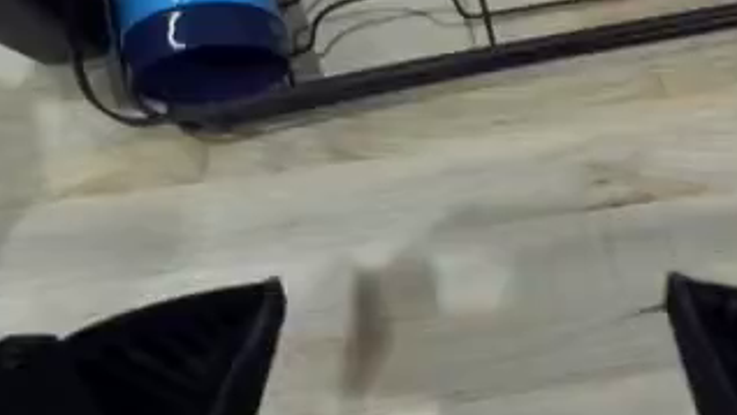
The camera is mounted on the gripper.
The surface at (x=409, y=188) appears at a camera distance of 46.0 cm.
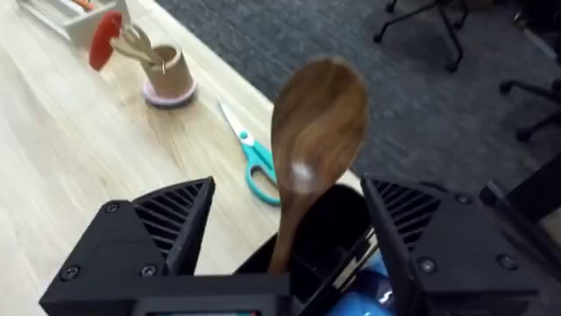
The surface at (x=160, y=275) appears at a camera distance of 11.5 cm.
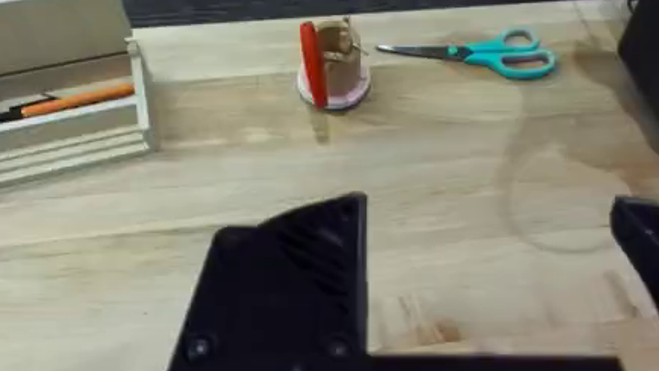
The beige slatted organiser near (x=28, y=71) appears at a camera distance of 58.8 cm.
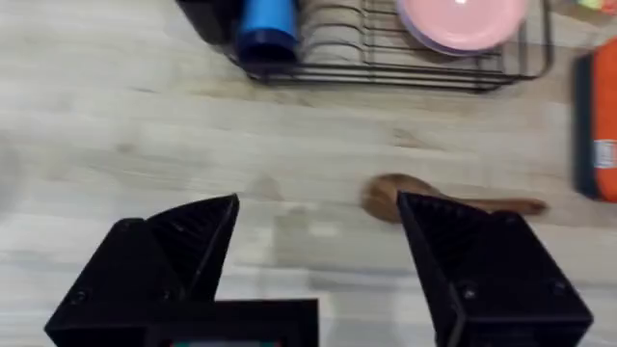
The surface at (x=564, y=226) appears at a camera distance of 49.7 cm.
